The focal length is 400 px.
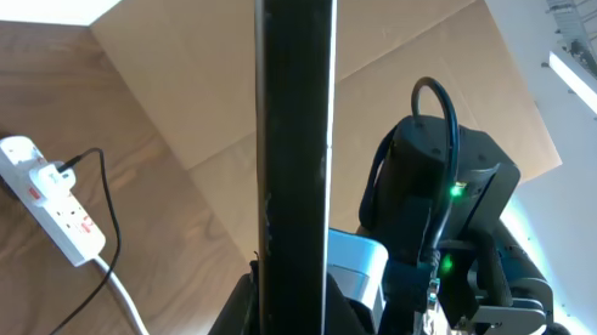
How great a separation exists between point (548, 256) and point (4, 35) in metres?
4.09

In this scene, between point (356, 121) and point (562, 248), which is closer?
point (356, 121)

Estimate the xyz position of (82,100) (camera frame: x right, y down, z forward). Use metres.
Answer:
(-0.423, -0.132, 0.763)

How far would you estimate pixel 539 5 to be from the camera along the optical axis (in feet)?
9.76

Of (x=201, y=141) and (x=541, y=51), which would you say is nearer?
(x=201, y=141)

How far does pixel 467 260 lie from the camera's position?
0.25m

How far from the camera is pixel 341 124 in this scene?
0.90 metres

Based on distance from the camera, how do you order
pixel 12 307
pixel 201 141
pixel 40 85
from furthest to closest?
pixel 201 141 > pixel 40 85 > pixel 12 307

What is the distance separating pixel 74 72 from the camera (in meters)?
0.78

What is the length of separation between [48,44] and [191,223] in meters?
0.47

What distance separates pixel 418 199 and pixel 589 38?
3.31m

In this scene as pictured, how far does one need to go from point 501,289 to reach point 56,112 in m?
0.73

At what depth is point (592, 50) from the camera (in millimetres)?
2747

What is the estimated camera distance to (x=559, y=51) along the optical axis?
118.04 inches

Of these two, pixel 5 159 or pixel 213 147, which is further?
pixel 213 147

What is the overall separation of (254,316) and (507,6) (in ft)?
11.79

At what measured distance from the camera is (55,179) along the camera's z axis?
541 mm

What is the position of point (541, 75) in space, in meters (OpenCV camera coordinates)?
(1.946, -0.736, 3.123)

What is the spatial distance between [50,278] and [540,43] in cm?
355.7

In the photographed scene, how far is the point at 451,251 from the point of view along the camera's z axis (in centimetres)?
24.9

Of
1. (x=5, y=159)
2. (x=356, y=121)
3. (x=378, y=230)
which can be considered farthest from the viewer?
(x=356, y=121)

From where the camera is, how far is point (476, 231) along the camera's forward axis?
23.4 centimetres

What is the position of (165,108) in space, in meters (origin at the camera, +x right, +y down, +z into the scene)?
(-0.318, -0.142, 0.942)
